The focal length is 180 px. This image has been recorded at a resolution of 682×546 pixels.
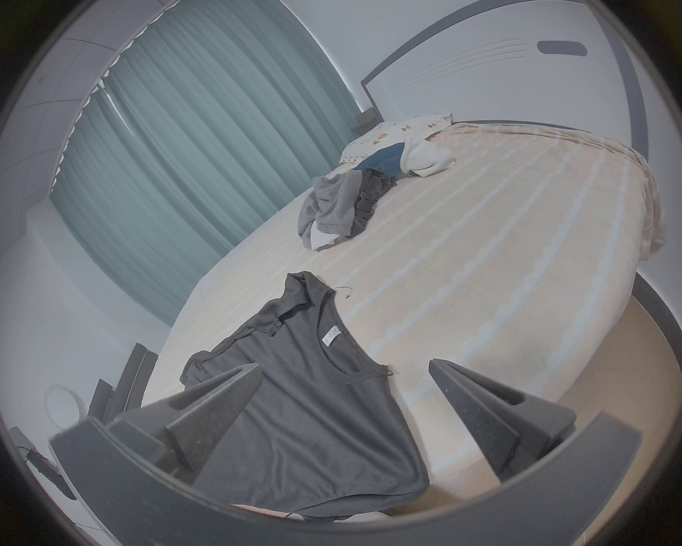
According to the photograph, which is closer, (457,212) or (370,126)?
(457,212)

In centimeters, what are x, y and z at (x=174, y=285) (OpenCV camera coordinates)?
(-189.2, 14.4, 166.4)

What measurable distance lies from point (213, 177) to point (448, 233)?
1.763 metres

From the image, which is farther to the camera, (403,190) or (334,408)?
(403,190)

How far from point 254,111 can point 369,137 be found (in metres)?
1.009

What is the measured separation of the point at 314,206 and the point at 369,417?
49.0 cm

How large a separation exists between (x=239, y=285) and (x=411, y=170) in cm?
71.9

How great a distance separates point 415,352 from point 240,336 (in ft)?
1.292

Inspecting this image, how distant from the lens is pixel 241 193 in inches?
55.42

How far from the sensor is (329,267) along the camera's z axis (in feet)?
1.338

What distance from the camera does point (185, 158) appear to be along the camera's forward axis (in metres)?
1.096

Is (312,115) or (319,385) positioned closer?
(319,385)

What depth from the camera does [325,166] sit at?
1.468 metres

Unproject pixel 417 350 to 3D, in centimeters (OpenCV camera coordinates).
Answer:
(9.0, 8.9, 19.4)

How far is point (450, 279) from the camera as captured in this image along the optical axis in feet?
0.752

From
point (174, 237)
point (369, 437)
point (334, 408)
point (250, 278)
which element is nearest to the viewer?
point (369, 437)

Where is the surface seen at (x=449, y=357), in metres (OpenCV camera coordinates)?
(0.117, 0.090, 0.169)

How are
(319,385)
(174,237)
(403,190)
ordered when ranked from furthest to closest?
(174,237), (403,190), (319,385)

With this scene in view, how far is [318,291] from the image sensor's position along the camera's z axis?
1.118 ft

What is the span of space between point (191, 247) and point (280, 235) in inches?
55.12

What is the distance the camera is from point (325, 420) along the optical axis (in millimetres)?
184

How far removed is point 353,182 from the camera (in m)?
0.443

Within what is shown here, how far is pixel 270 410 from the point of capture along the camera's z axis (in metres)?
0.227
